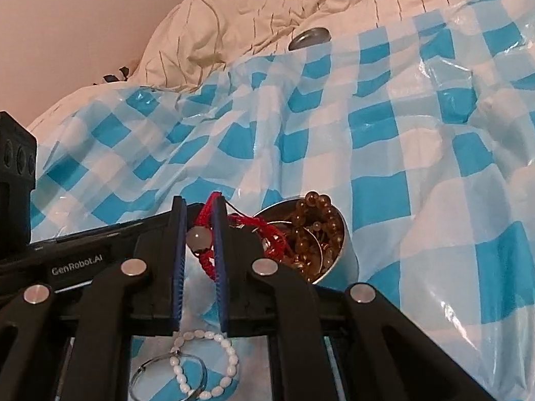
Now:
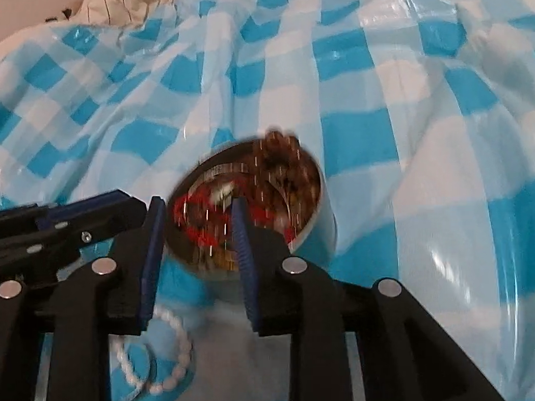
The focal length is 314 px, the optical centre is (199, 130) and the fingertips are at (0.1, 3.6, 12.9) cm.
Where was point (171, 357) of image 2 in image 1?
[220, 370]
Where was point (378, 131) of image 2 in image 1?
[396, 191]
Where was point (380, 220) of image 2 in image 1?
[391, 260]
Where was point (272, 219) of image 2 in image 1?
[308, 261]
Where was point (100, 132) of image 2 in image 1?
[166, 188]
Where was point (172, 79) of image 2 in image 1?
[229, 145]
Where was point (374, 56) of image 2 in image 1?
[399, 125]
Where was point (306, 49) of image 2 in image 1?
[343, 120]
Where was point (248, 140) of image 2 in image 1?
[292, 199]
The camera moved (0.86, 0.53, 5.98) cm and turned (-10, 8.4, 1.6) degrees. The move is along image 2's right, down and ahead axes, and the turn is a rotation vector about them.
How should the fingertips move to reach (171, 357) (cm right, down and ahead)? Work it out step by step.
In image 1: (220, 370)
Lens distortion: too large to triangulate
Depth ≈ 16.1 cm
Right of the camera ≈ -1.8 cm
Down from the camera ≈ 14.4 cm
From the fingertips = (right, down, depth) − fingertips = (-1.8, 14.4, 16.1) − (0.1, 3.6, 12.9) = (-1.9, 10.8, 3.2) cm
Would the fingertips close on that exact spot? no
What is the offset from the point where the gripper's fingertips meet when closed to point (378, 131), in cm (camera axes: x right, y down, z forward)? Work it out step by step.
In image 1: (396, 191)
Lens distortion: too large to triangulate
Depth ≈ 19.7 cm
Right of the camera ≈ 12.8 cm
Down from the camera ≈ 0.1 cm
From the fingertips = (right, down, depth) − fingertips = (12.8, 0.1, 19.7) − (0.1, 3.6, 12.9) = (12.7, -3.5, 6.8) cm
Would the fingertips close on that exact spot? no
